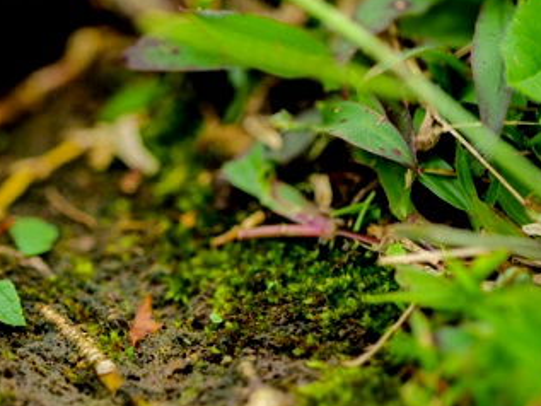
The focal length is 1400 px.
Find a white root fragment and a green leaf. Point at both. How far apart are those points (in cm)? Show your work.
White root fragment: pixel (86, 348), depth ~ 20.1 cm
Green leaf: pixel (244, 50), depth ~ 21.4 cm
Difference in the image plane ~ 5.0 cm
Depth difference = 21.4 - 20.1 = 1.3 cm
Total distance = sqrt(difference in the image plane**2 + depth difference**2) = sqrt(5.0**2 + 1.3**2) = 5.2 cm
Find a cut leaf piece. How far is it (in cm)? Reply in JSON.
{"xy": [492, 62], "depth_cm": 20.5}
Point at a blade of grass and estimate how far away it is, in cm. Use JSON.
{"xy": [417, 86], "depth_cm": 19.1}
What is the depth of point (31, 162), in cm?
26.0
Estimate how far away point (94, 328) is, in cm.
20.7
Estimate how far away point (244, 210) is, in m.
0.229
